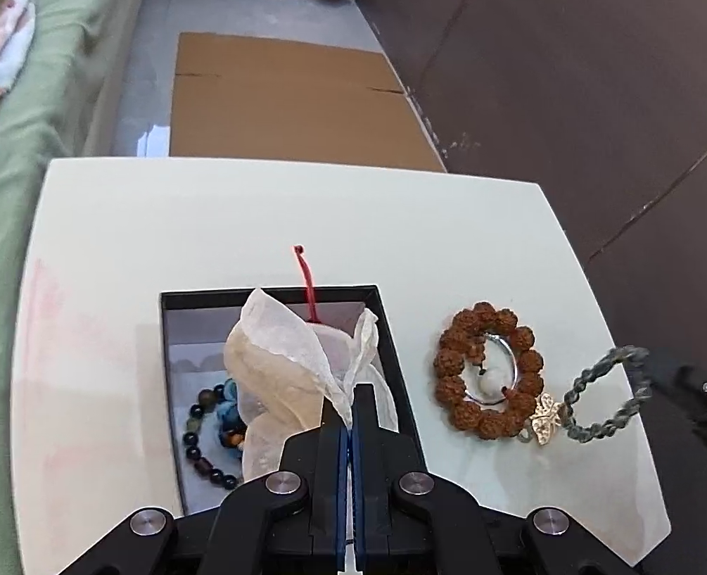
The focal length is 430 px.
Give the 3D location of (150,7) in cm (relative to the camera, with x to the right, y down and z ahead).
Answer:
(-66.5, -92.2, 109.1)

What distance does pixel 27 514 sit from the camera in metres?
0.144

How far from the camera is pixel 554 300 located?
1.099ft

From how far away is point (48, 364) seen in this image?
0.186 metres

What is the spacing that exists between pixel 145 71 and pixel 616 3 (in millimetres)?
1098

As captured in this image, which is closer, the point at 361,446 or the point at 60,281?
the point at 361,446

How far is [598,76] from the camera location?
63.7 cm

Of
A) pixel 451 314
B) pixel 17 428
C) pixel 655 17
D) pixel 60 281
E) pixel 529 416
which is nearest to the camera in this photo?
pixel 17 428

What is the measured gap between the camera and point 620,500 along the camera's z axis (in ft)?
0.845

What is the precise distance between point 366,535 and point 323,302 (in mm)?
144

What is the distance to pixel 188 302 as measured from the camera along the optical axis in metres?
0.180

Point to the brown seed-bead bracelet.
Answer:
(488, 364)

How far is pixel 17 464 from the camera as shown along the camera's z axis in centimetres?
15.4

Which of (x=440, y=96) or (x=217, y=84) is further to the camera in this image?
(x=440, y=96)

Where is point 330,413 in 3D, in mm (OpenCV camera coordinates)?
(-6, 33, 109)

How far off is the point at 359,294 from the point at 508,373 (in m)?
0.142

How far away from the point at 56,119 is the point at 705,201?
82.0 cm

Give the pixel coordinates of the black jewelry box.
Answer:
(174,329)

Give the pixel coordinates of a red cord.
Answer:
(308,282)

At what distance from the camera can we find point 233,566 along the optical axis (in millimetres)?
55
